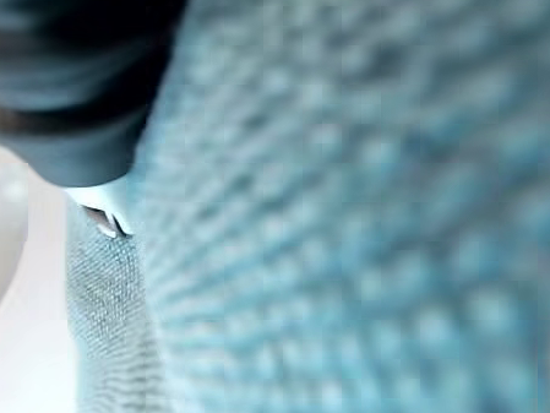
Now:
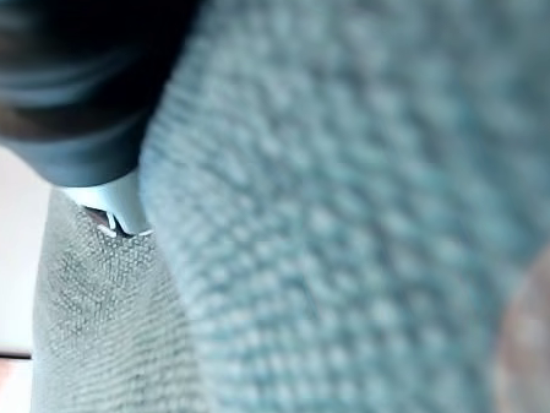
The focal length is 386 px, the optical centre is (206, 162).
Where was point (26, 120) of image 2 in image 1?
on the gripper
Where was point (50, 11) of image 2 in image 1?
on the gripper
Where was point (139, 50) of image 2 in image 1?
on the gripper
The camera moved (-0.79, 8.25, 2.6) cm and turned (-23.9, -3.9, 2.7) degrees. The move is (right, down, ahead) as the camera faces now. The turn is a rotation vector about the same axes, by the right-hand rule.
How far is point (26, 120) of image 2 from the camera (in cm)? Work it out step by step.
Same point in image 1: it moves with the camera, so can't triangulate
Depth by eye ≈ 7.1 cm
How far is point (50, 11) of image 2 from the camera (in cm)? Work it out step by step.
Same point in image 1: it moves with the camera, so can't triangulate
Depth by eye ≈ 5.5 cm
